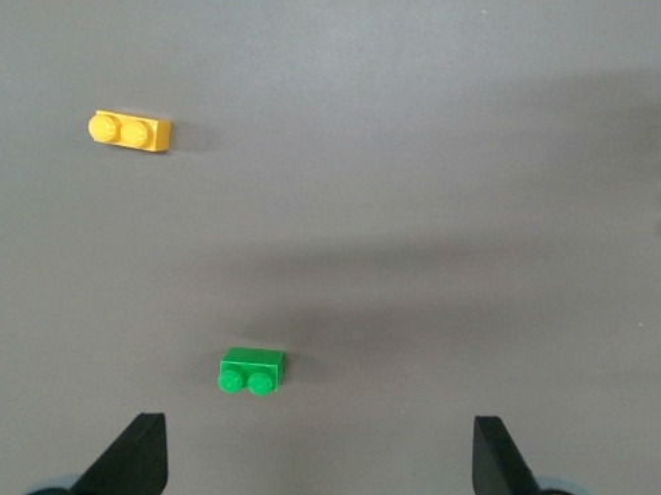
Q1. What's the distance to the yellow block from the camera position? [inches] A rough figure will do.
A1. Estimated at 20 in.

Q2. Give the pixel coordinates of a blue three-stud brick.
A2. There isn't a blue three-stud brick in this view.

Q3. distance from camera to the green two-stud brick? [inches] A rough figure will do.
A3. Roughly 22 in from the viewpoint.

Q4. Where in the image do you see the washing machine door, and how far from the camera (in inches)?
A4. I can't see the washing machine door here.

